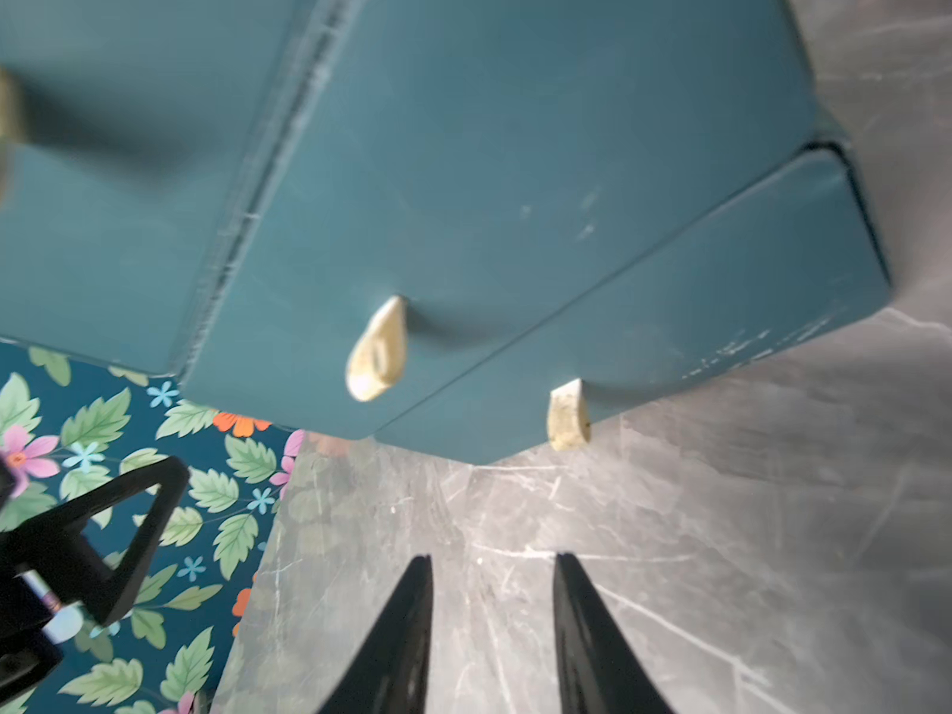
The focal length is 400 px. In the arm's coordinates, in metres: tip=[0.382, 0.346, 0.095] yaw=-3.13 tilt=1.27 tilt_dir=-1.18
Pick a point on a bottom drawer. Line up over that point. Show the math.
Bottom drawer: pixel (696, 296)
Spot straight below the gripper: (653, 606)
Gap right in the image: about 0.060 m
Gap up in the image: about 0.060 m
Image right, in the arm's axes = (cos(yaw), sin(yaw)) = (cos(-3.13), sin(-3.13)) = (-1.000, -0.012)
Image up, in the arm's axes = (-sin(yaw), cos(yaw)) = (0.012, -1.000)
Move = gap right * image right + gap up * image up = 0.060 * (-1.000, -0.012) + 0.060 * (0.012, -1.000) = (-0.059, -0.061) m
Target = tip + move = (0.382, 0.346) + (-0.059, -0.061) = (0.323, 0.285) m
Distance to move = sqrt((-0.059)^2 + (-0.061)^2) = 0.085 m
Lined up before moving (within 0.02 m)? 0.085 >= 0.02, so no
